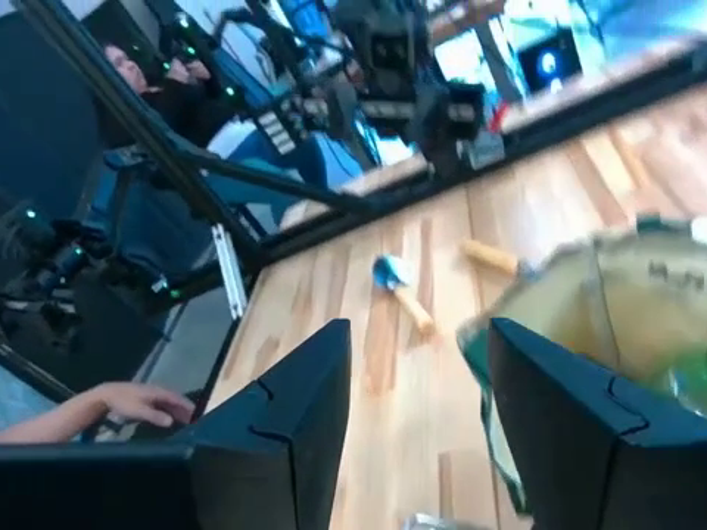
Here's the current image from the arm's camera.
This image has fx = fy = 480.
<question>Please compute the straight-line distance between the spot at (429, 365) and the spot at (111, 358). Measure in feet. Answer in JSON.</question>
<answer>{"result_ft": 9.3}</answer>
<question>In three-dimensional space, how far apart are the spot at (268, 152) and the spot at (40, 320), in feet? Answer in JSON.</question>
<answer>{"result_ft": 4.7}</answer>
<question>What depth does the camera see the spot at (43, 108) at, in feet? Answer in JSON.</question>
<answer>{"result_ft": 9.5}</answer>
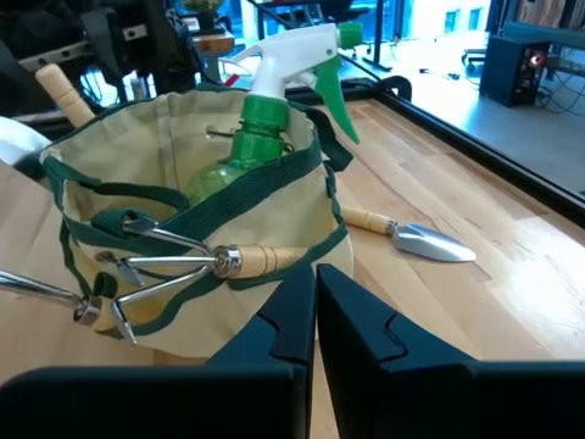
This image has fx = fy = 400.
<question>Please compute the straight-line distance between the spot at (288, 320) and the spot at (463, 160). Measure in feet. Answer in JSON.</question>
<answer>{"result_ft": 1.7}</answer>
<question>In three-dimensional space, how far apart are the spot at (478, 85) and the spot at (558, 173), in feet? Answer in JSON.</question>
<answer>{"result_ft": 5.2}</answer>
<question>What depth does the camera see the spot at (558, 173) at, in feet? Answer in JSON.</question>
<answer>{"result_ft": 7.5}</answer>
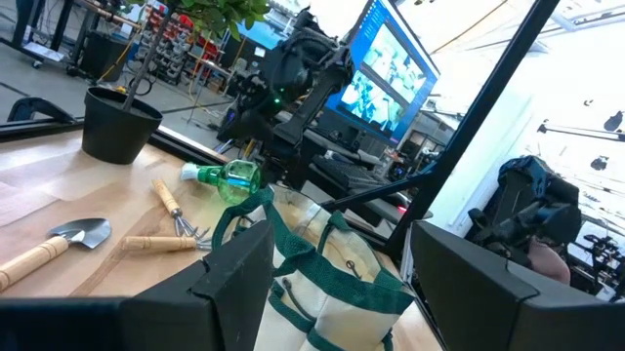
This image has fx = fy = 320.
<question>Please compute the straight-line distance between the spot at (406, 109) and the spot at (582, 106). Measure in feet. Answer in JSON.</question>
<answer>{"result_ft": 11.4}</answer>
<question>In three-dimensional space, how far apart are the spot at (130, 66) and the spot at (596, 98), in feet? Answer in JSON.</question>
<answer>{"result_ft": 17.3}</answer>
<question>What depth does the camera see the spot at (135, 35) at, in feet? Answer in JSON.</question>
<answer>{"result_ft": 11.7}</answer>
